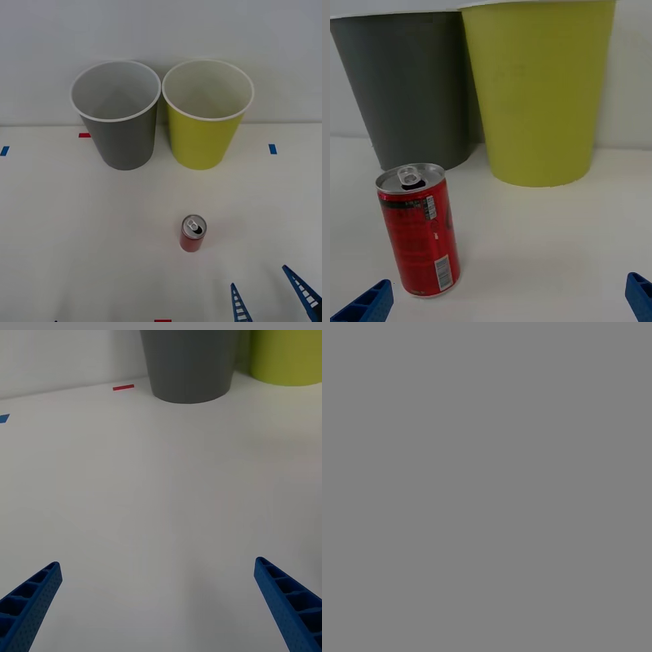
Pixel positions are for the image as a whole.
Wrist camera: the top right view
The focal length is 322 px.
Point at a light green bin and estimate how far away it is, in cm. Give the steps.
Position in the image: (539, 87)
Endpoints: (538, 1), (542, 187)
Size in pixels = √((542 - 538)² + (187 - 1)²) = 186 px
True size ≈ 22.4 cm
Depth = focal length × true size / size in pixels = 322 × 22.4 / 186 = 38.8 cm
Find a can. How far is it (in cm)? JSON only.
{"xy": [418, 229], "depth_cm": 23.7}
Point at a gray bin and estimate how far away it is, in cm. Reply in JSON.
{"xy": [406, 87], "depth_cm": 43.6}
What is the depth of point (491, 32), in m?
0.357
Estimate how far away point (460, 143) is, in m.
0.531
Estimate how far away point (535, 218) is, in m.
0.376
